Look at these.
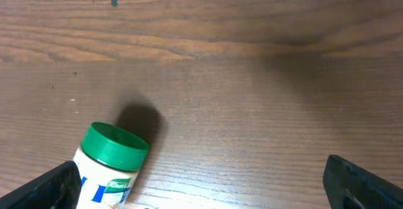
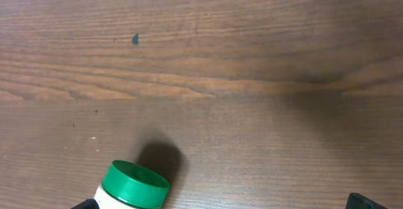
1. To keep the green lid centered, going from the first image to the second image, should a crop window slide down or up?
Down.
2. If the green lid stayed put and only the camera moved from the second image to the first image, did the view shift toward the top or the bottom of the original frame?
The bottom.
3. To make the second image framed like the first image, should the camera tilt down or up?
Down.
